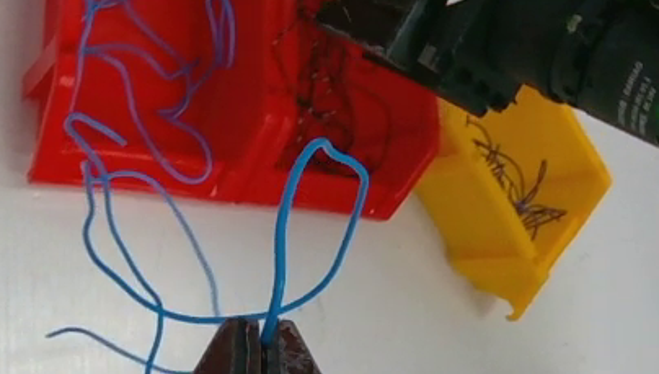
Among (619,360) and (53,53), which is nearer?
(53,53)

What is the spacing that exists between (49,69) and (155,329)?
16.1 centimetres

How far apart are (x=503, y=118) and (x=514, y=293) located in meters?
0.136

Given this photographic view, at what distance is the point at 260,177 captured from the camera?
0.402 meters

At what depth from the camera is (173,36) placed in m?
0.430

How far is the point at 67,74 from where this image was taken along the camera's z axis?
32.2 cm

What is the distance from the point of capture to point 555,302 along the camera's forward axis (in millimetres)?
626

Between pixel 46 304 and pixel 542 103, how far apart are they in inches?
14.80

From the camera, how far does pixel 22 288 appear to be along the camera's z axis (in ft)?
1.185

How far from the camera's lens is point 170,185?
0.381 meters

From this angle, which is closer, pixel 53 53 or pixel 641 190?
pixel 53 53

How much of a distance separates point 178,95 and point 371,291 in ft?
0.642

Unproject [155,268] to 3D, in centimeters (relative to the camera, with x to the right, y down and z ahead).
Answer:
(-10.6, 4.9, 40.9)

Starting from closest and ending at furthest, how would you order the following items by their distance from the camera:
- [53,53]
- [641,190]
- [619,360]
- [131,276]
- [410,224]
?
1. [53,53]
2. [131,276]
3. [410,224]
4. [619,360]
5. [641,190]

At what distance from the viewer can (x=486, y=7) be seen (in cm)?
34.3

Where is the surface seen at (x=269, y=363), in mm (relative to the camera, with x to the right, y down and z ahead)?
(-10, 28, 110)

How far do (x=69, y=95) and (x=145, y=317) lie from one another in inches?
5.59

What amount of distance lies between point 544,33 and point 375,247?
0.225 m

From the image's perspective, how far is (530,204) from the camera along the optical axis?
58.4 cm

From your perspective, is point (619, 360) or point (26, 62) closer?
point (26, 62)

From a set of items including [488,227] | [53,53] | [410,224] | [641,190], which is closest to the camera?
[53,53]

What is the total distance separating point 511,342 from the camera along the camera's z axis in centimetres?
58.4

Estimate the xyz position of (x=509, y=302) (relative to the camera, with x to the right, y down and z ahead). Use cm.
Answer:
(13.4, 8.9, 54.0)
